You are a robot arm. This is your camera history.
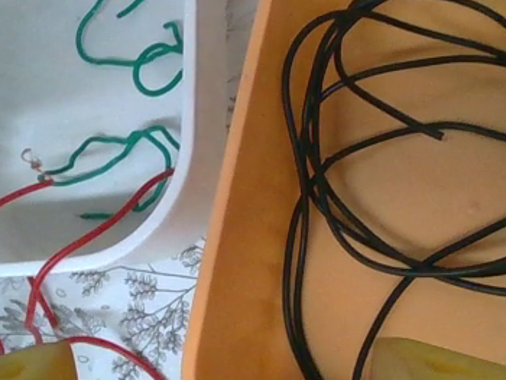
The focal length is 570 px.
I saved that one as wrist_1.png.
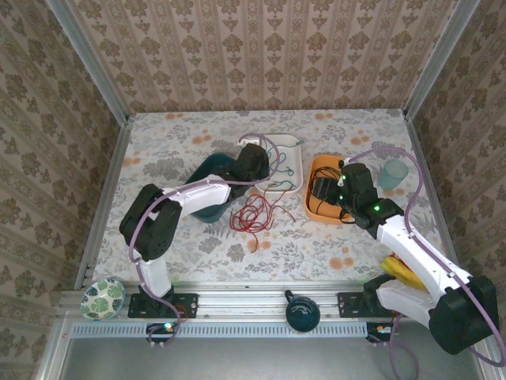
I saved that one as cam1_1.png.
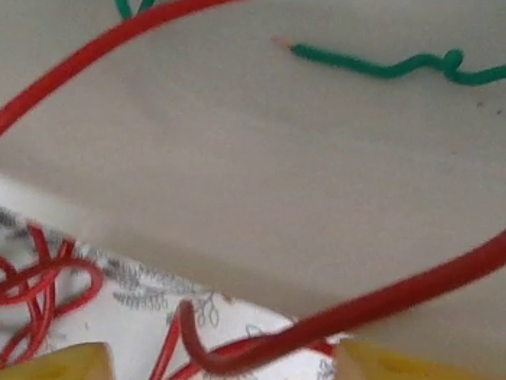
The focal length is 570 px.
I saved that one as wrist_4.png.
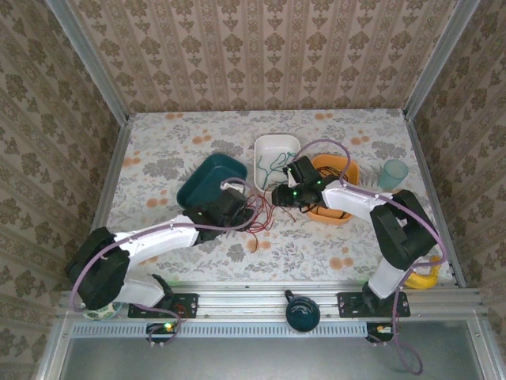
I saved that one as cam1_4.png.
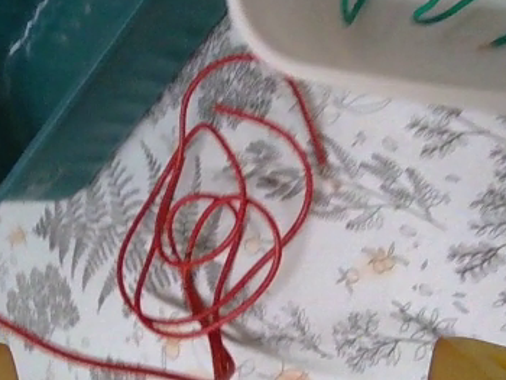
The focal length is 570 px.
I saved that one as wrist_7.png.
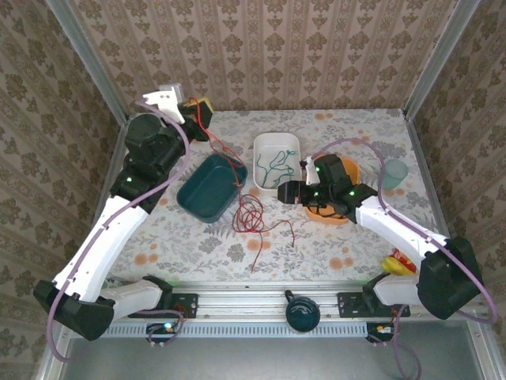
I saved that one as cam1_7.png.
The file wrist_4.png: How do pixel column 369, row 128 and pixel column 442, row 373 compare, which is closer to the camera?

pixel column 442, row 373

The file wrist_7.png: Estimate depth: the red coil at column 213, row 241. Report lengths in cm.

roughly 28.7 cm

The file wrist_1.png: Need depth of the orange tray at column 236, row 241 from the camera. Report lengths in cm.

roughly 20.9 cm

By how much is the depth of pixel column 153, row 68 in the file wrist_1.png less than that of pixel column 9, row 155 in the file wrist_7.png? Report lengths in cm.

5.9 cm

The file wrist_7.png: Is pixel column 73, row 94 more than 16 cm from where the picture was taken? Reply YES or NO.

YES

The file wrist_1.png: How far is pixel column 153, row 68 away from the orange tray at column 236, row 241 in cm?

roughly 13.8 cm

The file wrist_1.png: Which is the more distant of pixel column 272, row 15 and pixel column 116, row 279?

pixel column 116, row 279

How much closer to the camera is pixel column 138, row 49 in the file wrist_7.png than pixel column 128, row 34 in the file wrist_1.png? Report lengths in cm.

5.8 cm

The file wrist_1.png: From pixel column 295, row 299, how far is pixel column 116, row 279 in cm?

roughly 9.6 cm

